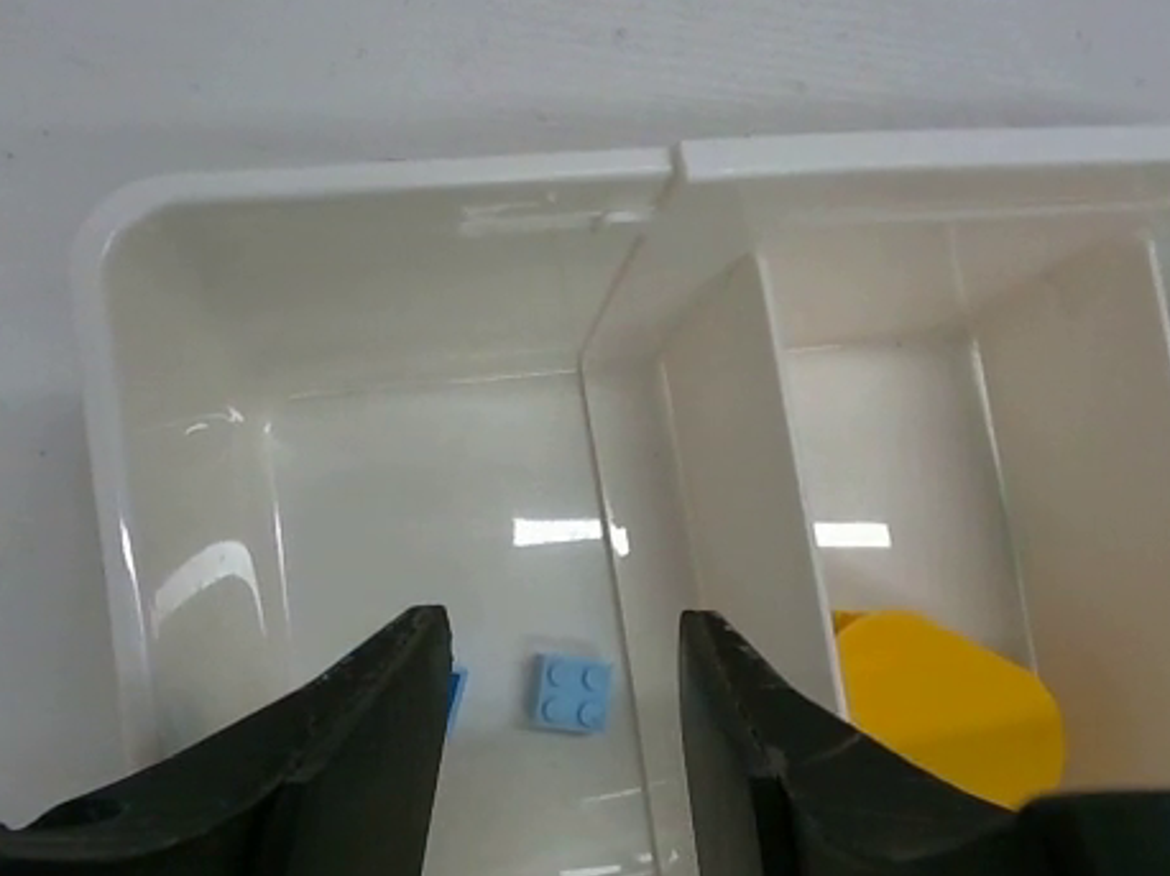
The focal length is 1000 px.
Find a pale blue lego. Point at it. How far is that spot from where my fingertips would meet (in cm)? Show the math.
Where the fingertips would meet: at (576, 631), depth ≈ 14.9 cm
Pale blue lego: at (573, 685), depth ≈ 22.4 cm
Forward = object depth - fingertip depth = 22.4 - 14.9 = 7.5 cm
Right of the fingertips ≈ -0.4 cm
Down from the fingertips ≈ 2.0 cm
Straight-line distance = √(forward² + right² + down²) = √(7.5² + (-0.4)² + 2.0²) = 7.8 cm
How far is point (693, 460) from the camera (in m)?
0.235
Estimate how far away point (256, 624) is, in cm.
20.5
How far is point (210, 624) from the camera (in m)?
0.165
